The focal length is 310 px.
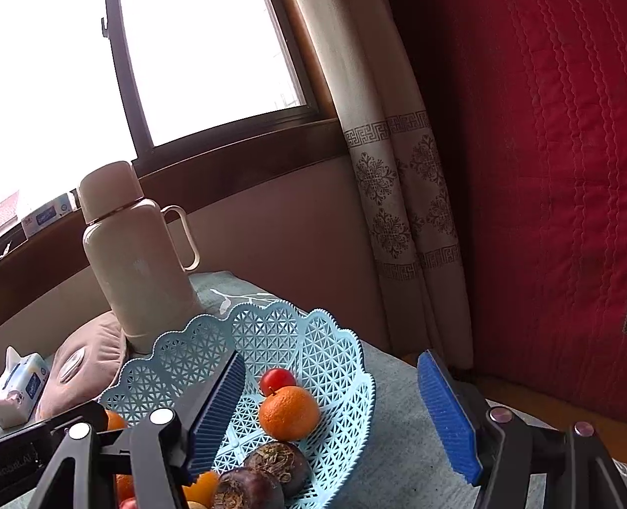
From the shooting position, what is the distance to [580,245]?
1.875 feet

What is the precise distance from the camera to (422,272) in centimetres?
86.3

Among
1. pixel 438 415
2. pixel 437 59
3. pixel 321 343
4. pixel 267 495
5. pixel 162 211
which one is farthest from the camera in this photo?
pixel 437 59

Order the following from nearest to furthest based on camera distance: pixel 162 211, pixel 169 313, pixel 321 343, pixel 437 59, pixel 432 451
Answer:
pixel 432 451, pixel 321 343, pixel 169 313, pixel 162 211, pixel 437 59

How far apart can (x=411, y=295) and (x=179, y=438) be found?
0.89 meters

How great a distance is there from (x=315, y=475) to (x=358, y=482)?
2.5 centimetres

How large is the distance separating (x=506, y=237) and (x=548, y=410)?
1.967 feet

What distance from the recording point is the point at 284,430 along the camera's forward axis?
0.539ft

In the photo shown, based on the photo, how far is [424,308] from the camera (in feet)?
2.94

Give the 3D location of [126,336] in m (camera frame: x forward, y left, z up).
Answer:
(0.350, 0.255, -0.106)

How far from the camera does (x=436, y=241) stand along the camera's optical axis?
32.29 inches

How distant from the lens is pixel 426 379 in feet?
0.33

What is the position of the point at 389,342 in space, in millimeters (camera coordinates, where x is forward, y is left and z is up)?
(1053, -274, -318)

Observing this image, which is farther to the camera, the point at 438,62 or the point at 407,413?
the point at 438,62

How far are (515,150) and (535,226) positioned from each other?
212 millimetres

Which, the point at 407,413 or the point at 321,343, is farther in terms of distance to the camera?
the point at 321,343

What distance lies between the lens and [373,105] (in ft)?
2.33

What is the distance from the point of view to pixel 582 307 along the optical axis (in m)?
0.60

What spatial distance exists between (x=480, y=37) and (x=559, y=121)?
30.9cm

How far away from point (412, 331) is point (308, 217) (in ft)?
1.64

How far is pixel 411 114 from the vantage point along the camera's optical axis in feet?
2.42

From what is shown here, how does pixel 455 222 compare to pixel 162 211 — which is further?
pixel 455 222

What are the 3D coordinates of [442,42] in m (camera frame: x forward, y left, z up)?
(0.674, -0.357, 0.625)
